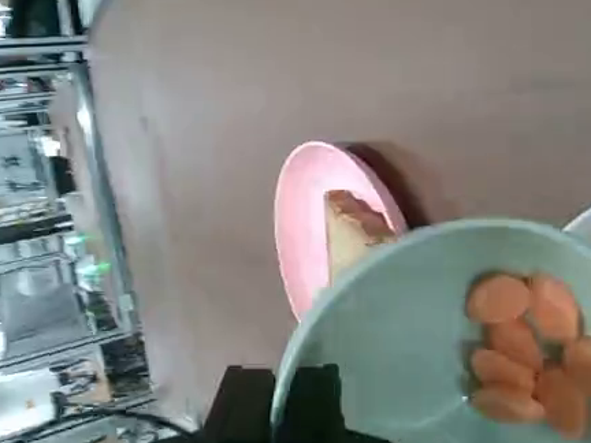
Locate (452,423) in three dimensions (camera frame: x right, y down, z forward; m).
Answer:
(0.056, 0.072, 0.186)

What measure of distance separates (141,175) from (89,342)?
179.6 cm

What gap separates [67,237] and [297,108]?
3.596 metres

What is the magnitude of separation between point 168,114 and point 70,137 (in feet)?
7.858

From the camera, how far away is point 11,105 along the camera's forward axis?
4.131m

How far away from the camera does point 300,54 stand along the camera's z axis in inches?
17.58

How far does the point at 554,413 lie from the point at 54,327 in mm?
3906

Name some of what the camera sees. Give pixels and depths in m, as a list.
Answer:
- pale green bowl (401, 365): 0.180 m

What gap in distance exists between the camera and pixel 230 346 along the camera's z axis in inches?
32.65

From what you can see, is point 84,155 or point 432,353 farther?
point 84,155

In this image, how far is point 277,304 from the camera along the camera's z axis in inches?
24.07

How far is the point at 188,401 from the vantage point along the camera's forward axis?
1.282 meters

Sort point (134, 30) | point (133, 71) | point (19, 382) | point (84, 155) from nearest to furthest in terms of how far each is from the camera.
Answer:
point (134, 30), point (133, 71), point (84, 155), point (19, 382)

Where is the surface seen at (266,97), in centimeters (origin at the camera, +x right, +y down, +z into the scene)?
(-2.9, -12.2, 52.5)

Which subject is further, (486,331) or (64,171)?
(64,171)

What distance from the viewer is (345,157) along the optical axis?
370mm

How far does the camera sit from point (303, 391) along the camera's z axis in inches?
5.05

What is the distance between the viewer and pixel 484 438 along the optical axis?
0.179 m
